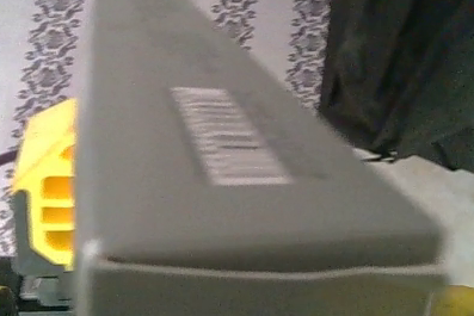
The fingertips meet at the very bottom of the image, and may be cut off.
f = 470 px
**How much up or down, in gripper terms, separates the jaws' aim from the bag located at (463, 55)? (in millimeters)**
5 mm up

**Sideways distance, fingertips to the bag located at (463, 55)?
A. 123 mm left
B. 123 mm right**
B

